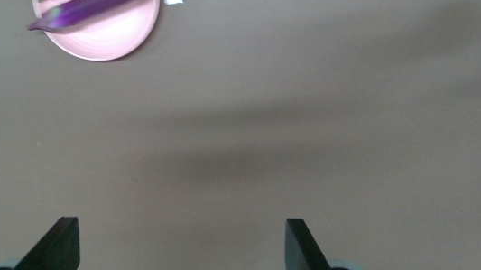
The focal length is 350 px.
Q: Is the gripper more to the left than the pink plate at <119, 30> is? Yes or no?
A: No
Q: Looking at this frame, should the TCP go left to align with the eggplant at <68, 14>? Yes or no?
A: Yes
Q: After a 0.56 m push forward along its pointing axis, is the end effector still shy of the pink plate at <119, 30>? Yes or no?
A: No
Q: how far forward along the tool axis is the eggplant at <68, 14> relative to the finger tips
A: 370 mm
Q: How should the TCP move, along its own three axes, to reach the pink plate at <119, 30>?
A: Left: 129 mm, then up: 128 mm, then forward: 411 mm
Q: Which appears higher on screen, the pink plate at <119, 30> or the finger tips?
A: The pink plate at <119, 30>
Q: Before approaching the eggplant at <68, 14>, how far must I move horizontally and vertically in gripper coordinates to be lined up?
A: Left: 196 mm, then up: 147 mm
